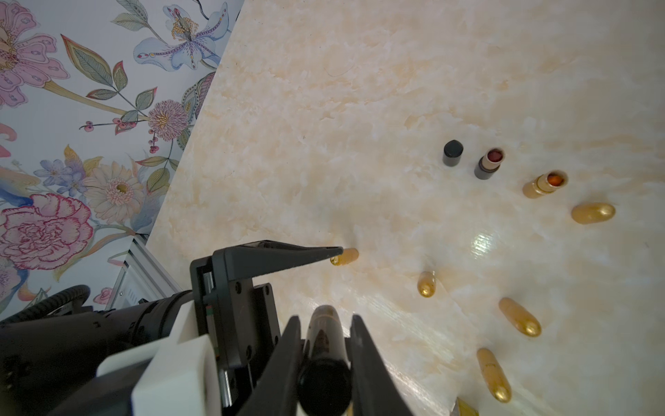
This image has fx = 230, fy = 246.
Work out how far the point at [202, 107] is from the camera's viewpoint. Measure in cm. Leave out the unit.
54.0
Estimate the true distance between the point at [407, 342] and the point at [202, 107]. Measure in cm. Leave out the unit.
59.0
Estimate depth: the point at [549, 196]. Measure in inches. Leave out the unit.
10.3
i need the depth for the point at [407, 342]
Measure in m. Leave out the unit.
0.298
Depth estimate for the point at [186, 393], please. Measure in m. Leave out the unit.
0.069
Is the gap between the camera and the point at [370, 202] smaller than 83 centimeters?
Yes
